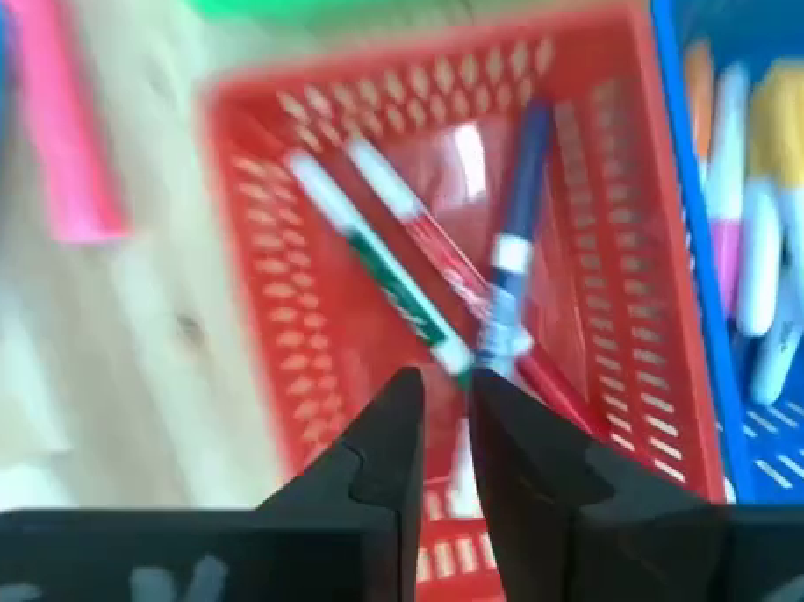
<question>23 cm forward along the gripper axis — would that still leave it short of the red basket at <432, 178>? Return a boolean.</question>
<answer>false</answer>
